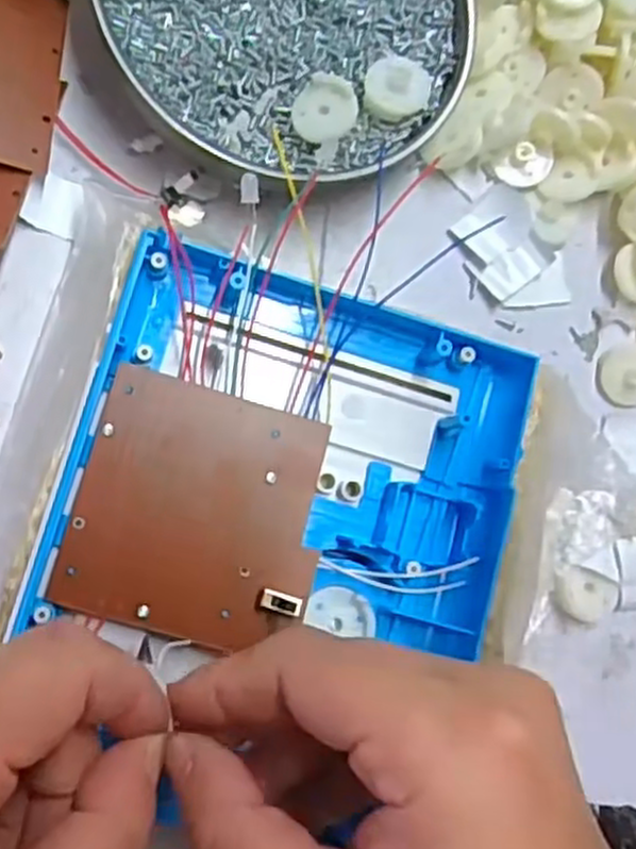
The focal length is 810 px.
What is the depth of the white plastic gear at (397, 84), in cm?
28.6
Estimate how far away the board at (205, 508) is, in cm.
24.0
